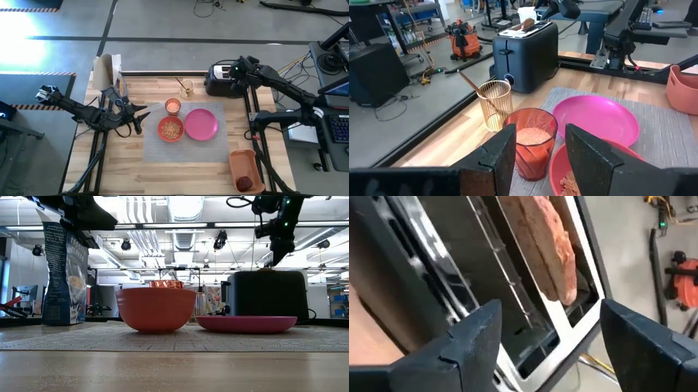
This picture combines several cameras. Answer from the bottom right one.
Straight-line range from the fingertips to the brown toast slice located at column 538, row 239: 4.8 centimeters.
